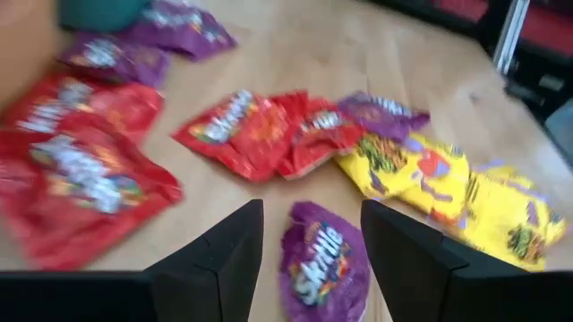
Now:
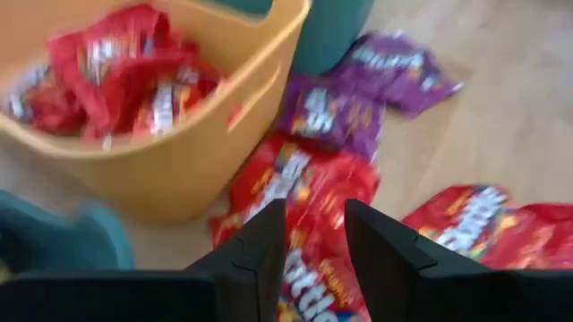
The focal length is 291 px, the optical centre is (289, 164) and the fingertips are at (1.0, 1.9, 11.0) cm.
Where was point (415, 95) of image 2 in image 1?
[199, 43]
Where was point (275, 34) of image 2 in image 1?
out of view
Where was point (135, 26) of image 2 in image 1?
out of view
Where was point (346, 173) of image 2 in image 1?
[130, 96]
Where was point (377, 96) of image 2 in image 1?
[165, 45]
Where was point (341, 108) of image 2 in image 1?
[127, 52]
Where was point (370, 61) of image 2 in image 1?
[157, 18]
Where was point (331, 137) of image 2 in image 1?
[116, 69]
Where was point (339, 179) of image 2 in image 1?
[124, 99]
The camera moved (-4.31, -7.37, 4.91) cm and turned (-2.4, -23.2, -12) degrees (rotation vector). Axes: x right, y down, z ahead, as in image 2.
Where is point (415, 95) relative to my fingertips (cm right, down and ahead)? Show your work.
Same point in image 1: (199, 43)
Lens distortion: small
Corrected for the turn = (199, 43) rotated by (2.4, 23.2, 12) degrees = (346, 28)
Parallax in x = 346 - 415 = -69 px
Pixels from centre = 346 - 289 = 57 px
Depth = (focal length · move right - pixels from centre · move ahead) / parallax = (291 · (-4.31) - 57 · 4.91) / (-69) = (-1254.21 - 279.87) / (-69) = -1534.08 / (-69) = 22.2 cm
Right of the camera ≈ 9.8 cm
Down from the camera ≈ -5.3 cm
Offset = (right, down, depth) - fingertips = (9.8, -5.3, 22.2) - (1.0, 1.9, 11.0) = (8.8, -7.2, 11.2) cm
Would the fingertips close on that exact spot? no
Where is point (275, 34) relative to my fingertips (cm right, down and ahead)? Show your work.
Same point in image 1: out of view, so can't triangulate
Depth by eye ≈ 17.3 cm
Right of the camera = (x - centre x) · depth / focal length = (275 - 289) · 17.3 / 291 = -0.8 cm
Down from the camera = (y - centre y) · depth / focal length = (34 - 164) · 17.3 / 291 = -7.7 cm
Offset = (right, down, depth) - fingertips = (-0.8, -7.7, 17.3) - (1.0, 1.9, 11.0) = (-1.8, -9.6, 6.3) cm
Would the fingertips close on that exact spot? no
